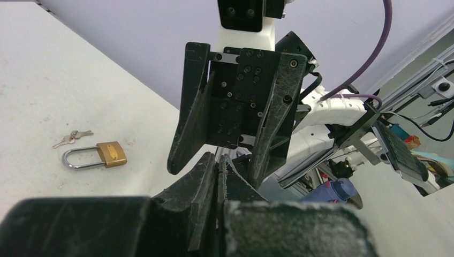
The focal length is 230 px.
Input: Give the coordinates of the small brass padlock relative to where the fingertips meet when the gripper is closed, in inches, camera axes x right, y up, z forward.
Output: (-9.5, -0.9, 13.4)
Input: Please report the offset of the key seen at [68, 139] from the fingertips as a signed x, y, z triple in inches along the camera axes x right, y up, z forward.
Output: (-12.3, 0.0, 12.3)
